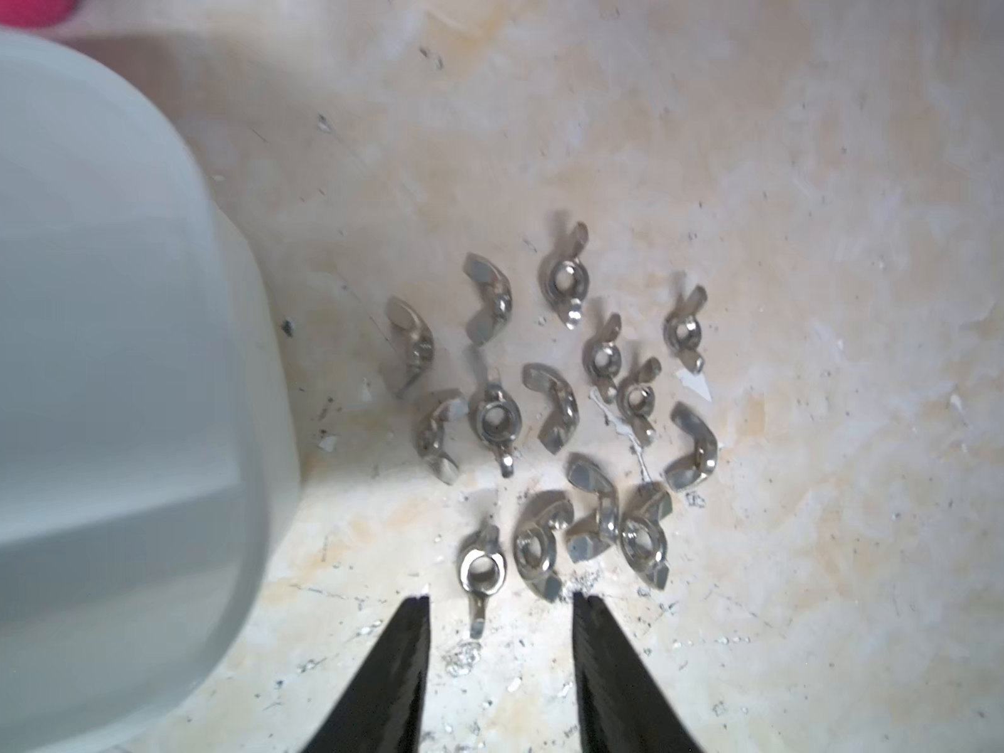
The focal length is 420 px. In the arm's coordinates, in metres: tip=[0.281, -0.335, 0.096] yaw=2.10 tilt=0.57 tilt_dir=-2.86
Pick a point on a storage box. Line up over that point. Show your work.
Storage box: at (88, 325)
Where the gripper would land: (482, 524)
Error right in the image ≈ -0.146 m
Error up in the image ≈ 0.074 m
Image right, in the arm's axes = (cos(yaw), sin(yaw)) = (cos(2.10), sin(2.10)) = (-0.505, 0.863)
Image up, in the arm's axes = (-sin(yaw), cos(yaw)) = (-0.863, -0.505)
Move = error right * image right + error up * image up = -0.146 * (-0.505, 0.863) + 0.074 * (-0.863, -0.505) = (0.010, -0.163) m
Target = tip + move = (0.281, -0.335) + (0.010, -0.163) = (0.291, -0.498) m
Length of the move = sqrt(0.010^2 + (-0.163)^2) = 0.163 m
Already lined up (within 0.02 m)? 0.163 >= 0.02, so no
